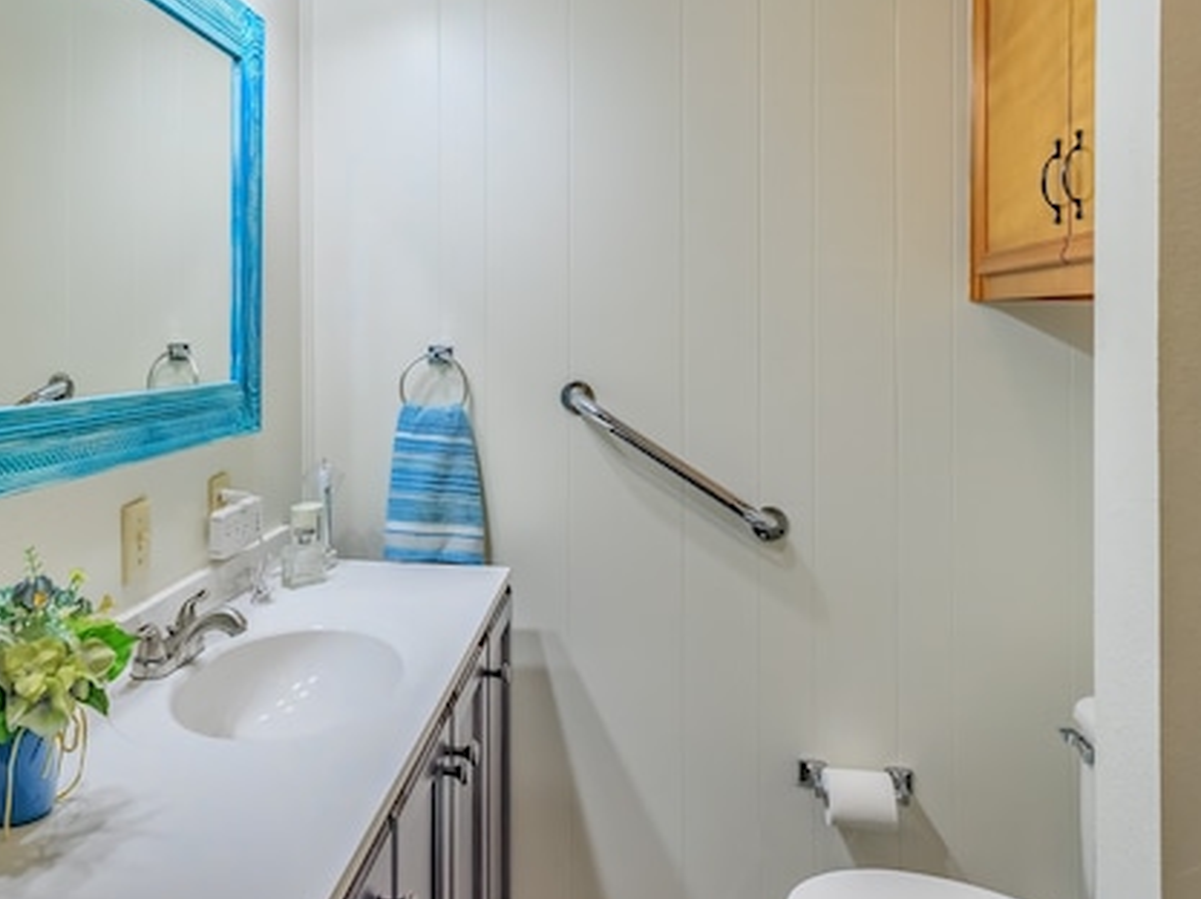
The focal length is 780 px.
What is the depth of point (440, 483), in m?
1.62
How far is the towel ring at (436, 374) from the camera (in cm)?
168.2
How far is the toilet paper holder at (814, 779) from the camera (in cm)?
155.7
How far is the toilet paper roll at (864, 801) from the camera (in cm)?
149.4
